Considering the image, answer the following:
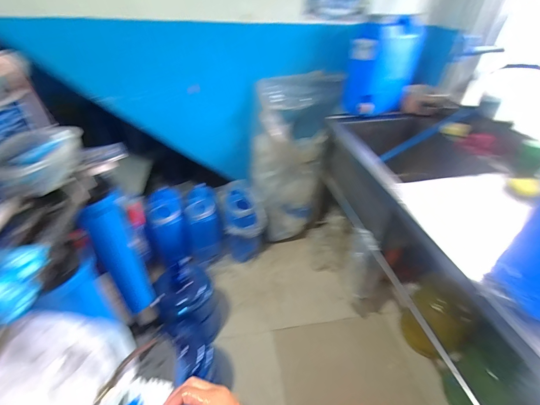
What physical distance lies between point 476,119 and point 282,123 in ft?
2.808

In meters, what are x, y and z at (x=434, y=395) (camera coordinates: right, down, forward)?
(0.710, 0.836, 1.203)

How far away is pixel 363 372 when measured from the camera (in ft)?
4.286

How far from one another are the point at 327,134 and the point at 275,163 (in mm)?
310

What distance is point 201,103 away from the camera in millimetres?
1517

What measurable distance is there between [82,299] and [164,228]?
2.944 ft

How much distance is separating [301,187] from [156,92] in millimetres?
908

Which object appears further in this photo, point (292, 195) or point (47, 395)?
point (292, 195)

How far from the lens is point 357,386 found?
1272 millimetres

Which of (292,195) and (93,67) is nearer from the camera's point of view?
(93,67)

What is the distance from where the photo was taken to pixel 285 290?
5.248ft

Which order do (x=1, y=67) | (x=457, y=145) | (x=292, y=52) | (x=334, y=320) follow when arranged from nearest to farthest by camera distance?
(x=1, y=67), (x=457, y=145), (x=292, y=52), (x=334, y=320)

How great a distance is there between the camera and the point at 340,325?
4.711 feet

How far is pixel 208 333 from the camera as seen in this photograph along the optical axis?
1.260 meters

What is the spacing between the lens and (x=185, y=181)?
2.182 m

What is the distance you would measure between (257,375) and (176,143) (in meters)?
1.282

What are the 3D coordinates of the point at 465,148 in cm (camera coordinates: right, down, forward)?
(81.1, -22.4, 115.7)

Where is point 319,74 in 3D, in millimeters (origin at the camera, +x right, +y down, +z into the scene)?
(244, -633, 1376)

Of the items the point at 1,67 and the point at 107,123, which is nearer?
the point at 1,67

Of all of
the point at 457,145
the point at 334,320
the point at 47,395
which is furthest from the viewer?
the point at 334,320

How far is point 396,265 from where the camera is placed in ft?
5.060

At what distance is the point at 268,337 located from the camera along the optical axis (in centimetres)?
137.5

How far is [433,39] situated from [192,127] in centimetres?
131.6
